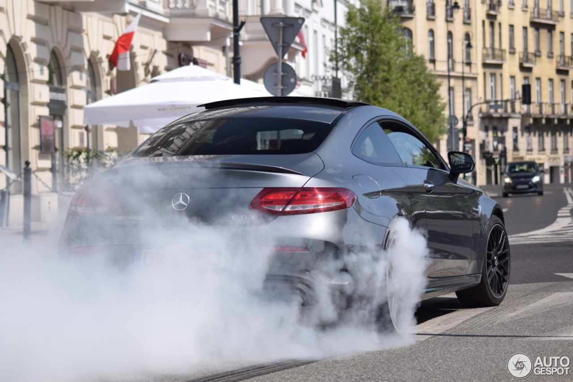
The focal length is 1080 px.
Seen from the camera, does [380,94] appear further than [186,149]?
Yes

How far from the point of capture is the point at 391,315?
6.21 m

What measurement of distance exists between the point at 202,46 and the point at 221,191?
26.2m

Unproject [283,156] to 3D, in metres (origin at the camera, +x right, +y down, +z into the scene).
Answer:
(-0.02, -0.19, 5.86)

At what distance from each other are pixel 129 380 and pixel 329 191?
57.0 inches

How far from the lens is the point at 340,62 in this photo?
161 feet

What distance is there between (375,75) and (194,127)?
138 feet

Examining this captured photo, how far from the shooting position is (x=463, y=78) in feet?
261

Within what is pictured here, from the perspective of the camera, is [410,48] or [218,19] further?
[410,48]

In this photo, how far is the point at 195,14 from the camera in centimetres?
2822

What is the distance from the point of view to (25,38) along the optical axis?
20.0 metres

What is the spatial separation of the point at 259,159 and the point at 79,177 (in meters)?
15.0

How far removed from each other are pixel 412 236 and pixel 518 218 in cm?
1737

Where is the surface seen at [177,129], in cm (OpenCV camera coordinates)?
(-66, -38, 662)

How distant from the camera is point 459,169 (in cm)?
778

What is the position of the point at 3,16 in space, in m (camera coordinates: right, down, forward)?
(-4.99, -3.07, 19.09)

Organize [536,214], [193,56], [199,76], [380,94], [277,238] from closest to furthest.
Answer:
[277,238]
[199,76]
[536,214]
[193,56]
[380,94]

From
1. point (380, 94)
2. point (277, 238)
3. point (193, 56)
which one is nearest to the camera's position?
point (277, 238)

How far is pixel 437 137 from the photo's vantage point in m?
62.4

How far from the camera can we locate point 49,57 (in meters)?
21.2

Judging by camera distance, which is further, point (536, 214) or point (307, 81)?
point (307, 81)

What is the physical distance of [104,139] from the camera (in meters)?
24.2

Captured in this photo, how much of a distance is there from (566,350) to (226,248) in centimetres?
192
